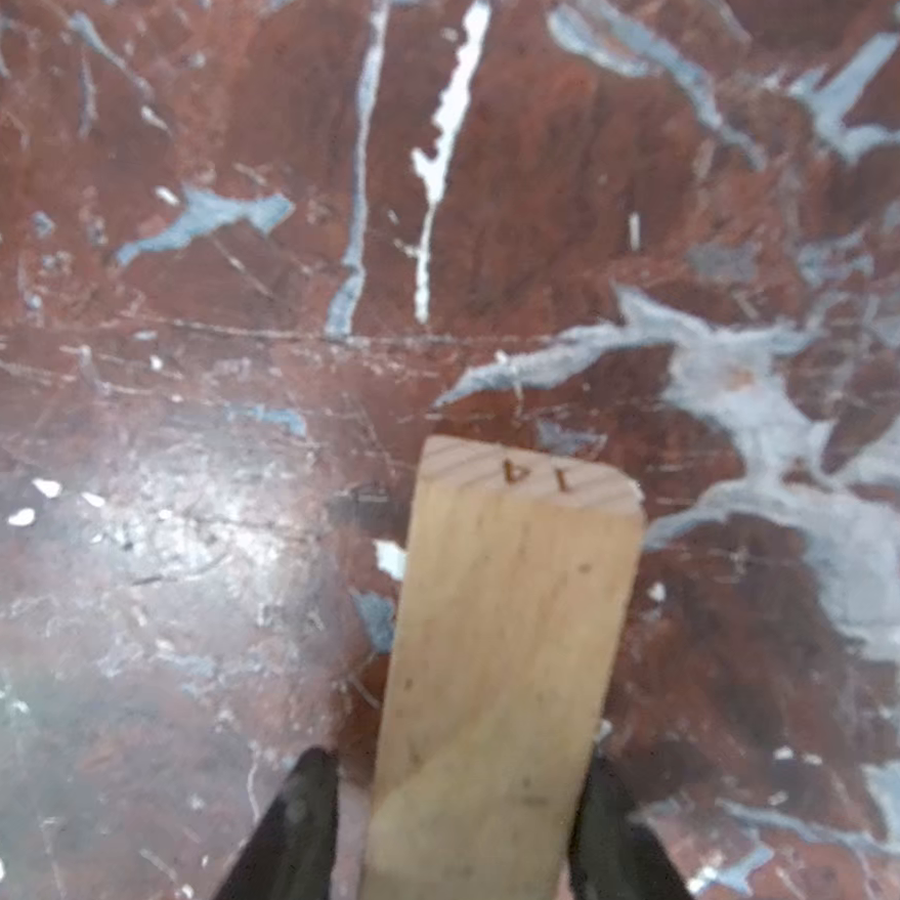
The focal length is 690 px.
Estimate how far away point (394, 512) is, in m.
0.090
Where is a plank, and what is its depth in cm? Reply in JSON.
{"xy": [526, 528], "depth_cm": 7.4}
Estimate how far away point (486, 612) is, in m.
0.077
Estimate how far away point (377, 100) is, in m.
0.077
